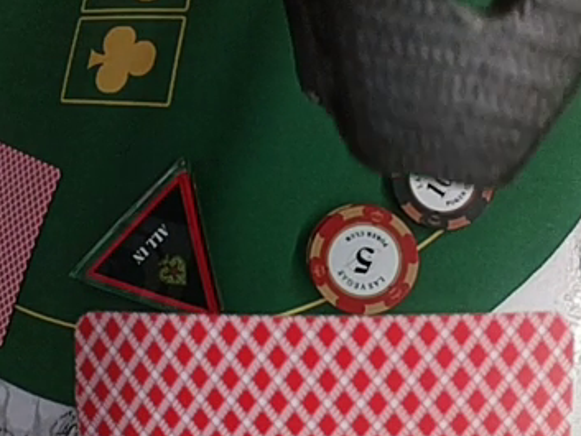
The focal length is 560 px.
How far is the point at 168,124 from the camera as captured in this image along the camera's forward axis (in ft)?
0.756

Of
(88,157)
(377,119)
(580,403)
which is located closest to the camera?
(377,119)

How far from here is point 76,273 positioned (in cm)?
22.9

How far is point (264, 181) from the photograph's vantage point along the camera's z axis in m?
0.223

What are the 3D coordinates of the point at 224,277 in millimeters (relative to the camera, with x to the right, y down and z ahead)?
(-26, 24, 221)

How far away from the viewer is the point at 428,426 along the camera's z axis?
6.0cm

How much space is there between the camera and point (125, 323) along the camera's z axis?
0.067 m

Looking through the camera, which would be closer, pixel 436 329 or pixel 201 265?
pixel 436 329

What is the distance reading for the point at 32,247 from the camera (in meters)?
0.233

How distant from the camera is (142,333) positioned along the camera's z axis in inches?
2.61

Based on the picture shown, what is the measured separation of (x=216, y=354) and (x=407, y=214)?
155 mm

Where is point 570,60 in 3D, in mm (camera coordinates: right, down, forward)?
(24, -14, 42)

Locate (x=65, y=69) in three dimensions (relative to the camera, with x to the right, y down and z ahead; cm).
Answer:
(-10.6, -6.9, 24.0)

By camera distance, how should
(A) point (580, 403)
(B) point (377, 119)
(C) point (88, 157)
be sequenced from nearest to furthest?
(B) point (377, 119) → (A) point (580, 403) → (C) point (88, 157)

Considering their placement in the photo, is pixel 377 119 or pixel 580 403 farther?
pixel 580 403

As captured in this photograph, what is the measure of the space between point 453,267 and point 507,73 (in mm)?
176

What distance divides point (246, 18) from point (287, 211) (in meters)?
0.087

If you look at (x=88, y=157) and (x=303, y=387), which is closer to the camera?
(x=303, y=387)

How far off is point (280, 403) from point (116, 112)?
19.9cm

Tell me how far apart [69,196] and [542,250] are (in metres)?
0.201

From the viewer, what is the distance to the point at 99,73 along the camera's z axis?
9.35 inches

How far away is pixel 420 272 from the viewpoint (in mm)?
211

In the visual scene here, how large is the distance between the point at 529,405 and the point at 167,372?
0.044 metres
